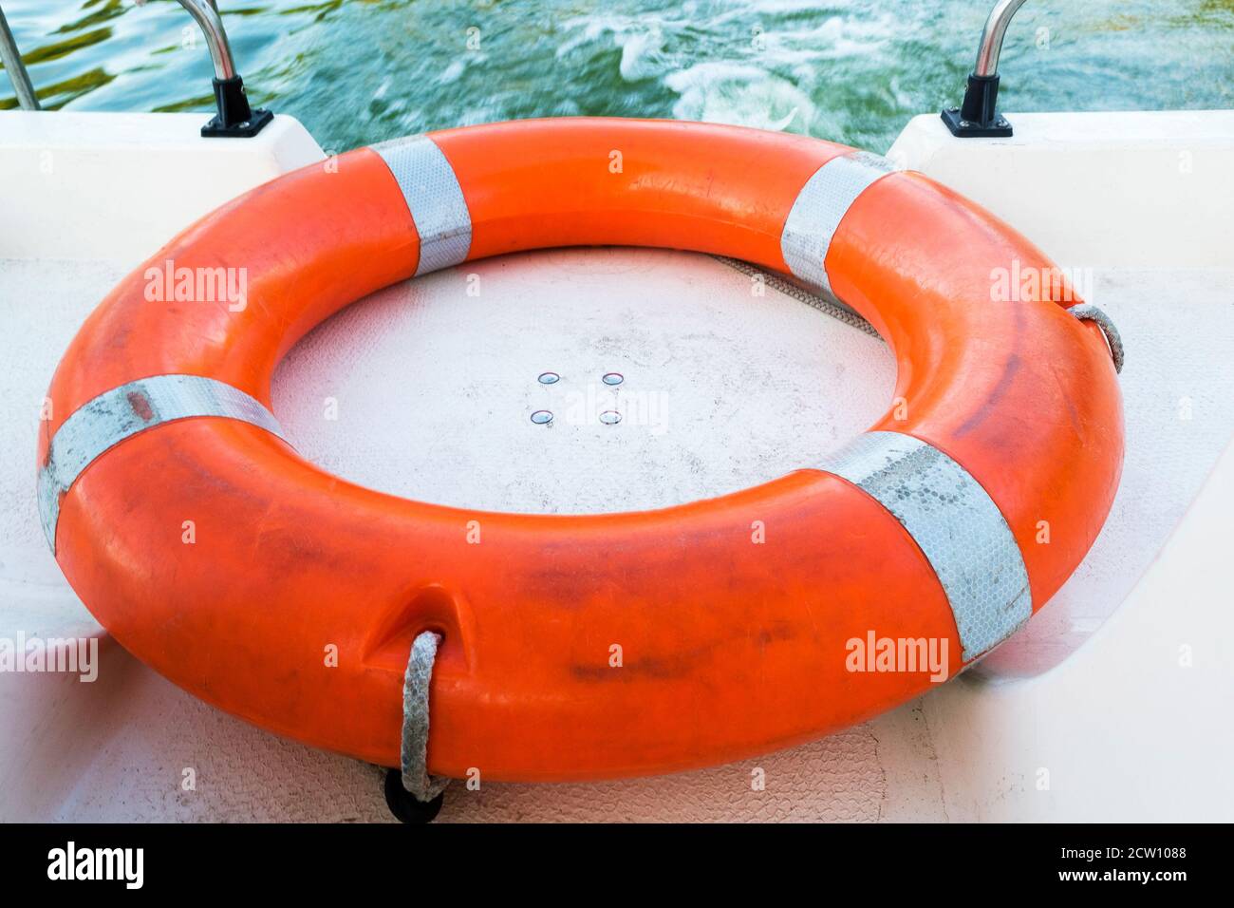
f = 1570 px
* **measured depth of the orange life ring seen at 608,571 (centimetres):** 97.0
* **measured depth of the spot at pixel 785,516 (centimetres):** 101.3
* **measured depth of the spot at pixel 259,232 (centimetres):** 133.3
* **measured depth of the spot at pixel 951,726 (centimetres):** 109.2
* **measured depth of the spot at pixel 347,647 (centimetres):** 96.2
* **3D dist the orange life ring seen at 608,571 to the spot at pixel 347,647 (centimetres):** 16.6
* **the spot at pixel 259,232 / the spot at pixel 785,516 distance (centimetres):** 56.9
